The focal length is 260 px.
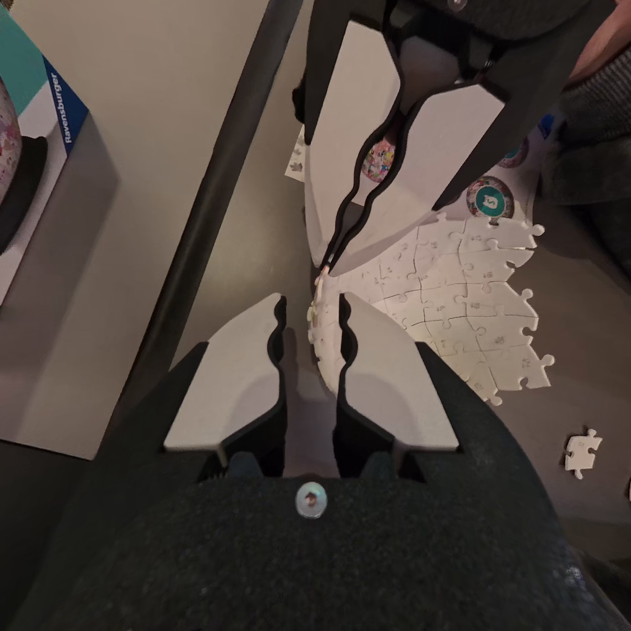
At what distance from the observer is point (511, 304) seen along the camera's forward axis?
0.156m

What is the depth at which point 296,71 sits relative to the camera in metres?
0.212

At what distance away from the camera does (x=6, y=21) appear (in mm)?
130

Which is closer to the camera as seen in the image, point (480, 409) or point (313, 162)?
point (480, 409)

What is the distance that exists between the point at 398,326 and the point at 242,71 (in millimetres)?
236

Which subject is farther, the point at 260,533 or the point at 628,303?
the point at 628,303

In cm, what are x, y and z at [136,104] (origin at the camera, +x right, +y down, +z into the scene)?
(-13.0, -15.3, 19.2)

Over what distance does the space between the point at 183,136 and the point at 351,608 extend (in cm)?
25.6

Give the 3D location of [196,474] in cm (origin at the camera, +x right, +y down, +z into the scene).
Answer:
(-2.5, 3.4, 5.6)

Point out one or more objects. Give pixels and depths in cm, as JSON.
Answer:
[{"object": "picture sheet", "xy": [488, 201], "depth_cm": 22.8}, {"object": "part-built puzzle ball", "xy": [461, 307], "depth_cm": 17.7}, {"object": "grey table", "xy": [239, 266], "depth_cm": 19.5}]

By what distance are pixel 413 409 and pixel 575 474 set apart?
0.263 m

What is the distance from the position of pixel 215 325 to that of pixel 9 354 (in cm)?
12.8

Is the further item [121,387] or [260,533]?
[121,387]

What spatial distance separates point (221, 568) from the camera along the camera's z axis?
4.1cm

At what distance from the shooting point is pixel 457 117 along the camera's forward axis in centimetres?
9.8

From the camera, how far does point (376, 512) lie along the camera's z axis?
47 mm

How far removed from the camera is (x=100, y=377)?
177mm

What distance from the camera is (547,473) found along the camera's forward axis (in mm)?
218
